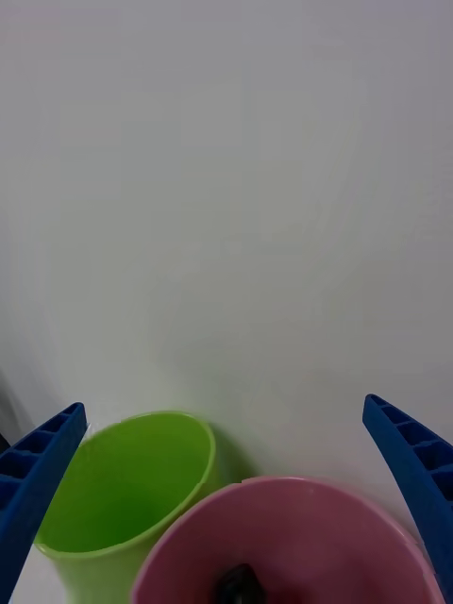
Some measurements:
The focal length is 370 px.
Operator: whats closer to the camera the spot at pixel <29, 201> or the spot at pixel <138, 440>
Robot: The spot at pixel <138, 440>.
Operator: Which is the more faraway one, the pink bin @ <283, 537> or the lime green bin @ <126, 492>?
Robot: The lime green bin.
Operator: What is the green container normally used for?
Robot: Holding or storing items
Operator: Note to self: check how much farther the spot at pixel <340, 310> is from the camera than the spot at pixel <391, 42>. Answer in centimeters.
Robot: About 6.2 cm.
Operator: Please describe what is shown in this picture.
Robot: Two open, colored containers, one green and one pink with a dark object inside, stand against a plain pale background between the blue fingers of a gripper.
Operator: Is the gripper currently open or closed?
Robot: Open
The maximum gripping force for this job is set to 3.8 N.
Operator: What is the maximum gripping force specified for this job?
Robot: 3.8 N
